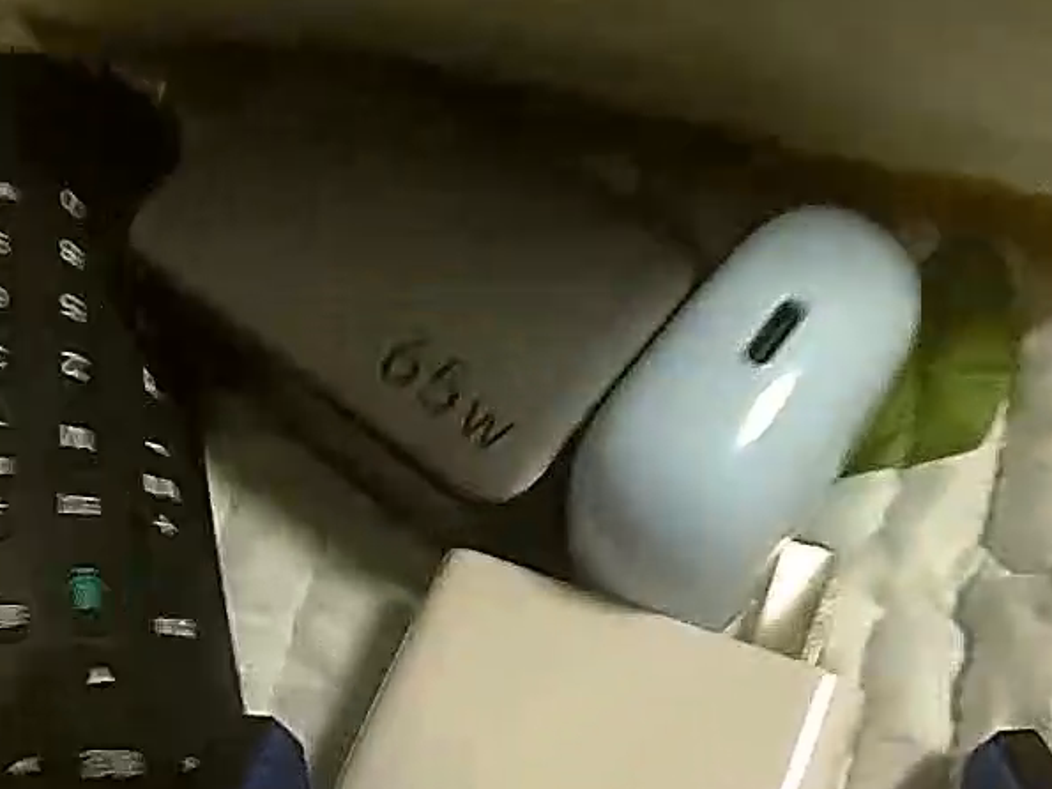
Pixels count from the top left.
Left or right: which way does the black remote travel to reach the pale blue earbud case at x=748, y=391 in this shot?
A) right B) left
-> A)
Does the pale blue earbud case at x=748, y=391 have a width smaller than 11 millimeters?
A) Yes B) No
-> B)
